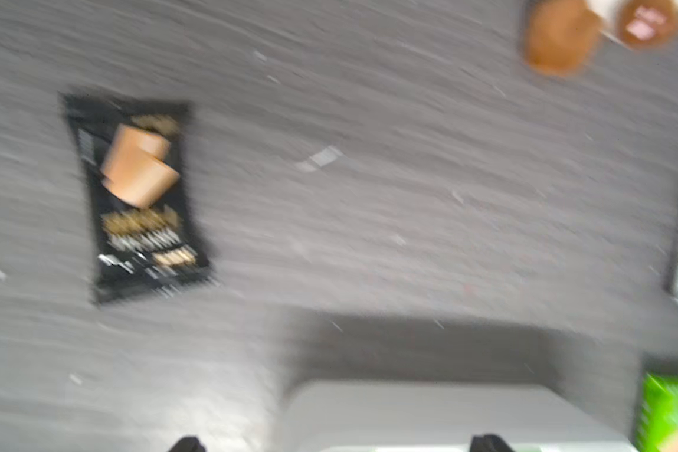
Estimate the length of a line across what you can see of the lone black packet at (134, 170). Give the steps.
True span: about 8.9 cm
Edges: (125, 98), (151, 292)
Span in pixels = sqrt((151 - 125)^2 + (292 - 98)^2) = 196 px
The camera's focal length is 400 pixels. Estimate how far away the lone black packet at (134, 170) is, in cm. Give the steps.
Depth = focal length * true span / span in pixels = 400 * 8.9 / 196 = 18.2 cm
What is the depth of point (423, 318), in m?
0.230
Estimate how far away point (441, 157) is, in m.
0.225
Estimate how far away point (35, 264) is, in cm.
18.8
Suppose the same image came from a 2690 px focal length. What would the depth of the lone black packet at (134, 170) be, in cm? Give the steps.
Depth = focal length * true span / span in pixels = 2690 * 8.9 / 196 = 122.1 cm
